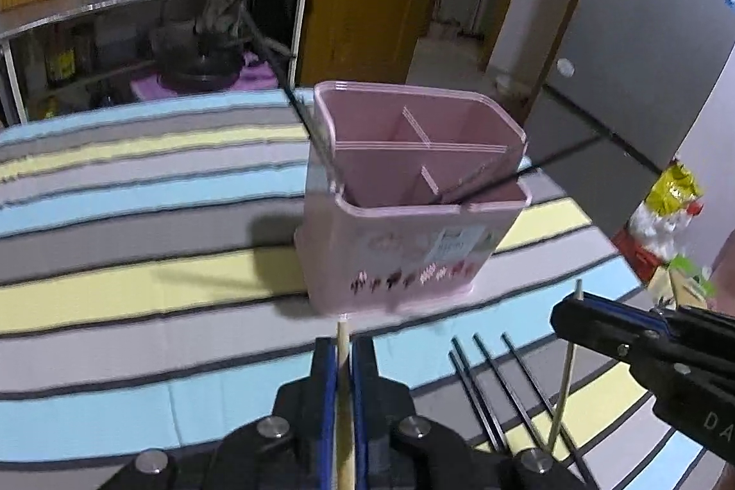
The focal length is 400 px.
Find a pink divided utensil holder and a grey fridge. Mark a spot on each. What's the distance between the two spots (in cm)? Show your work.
Pink divided utensil holder: pixel (387, 247), depth ≈ 25.3 cm
Grey fridge: pixel (640, 39), depth ≈ 76.6 cm
Difference in the image plane ≈ 102.0 cm
Depth difference = 76.6 − 25.3 = 51.3 cm
Straight-line distance = √(difference in the image plane² + depth difference²) = √(102.0² + 51.3²) = 114.2 cm
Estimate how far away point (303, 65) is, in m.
1.571
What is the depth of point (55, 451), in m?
0.181
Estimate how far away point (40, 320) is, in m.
0.236
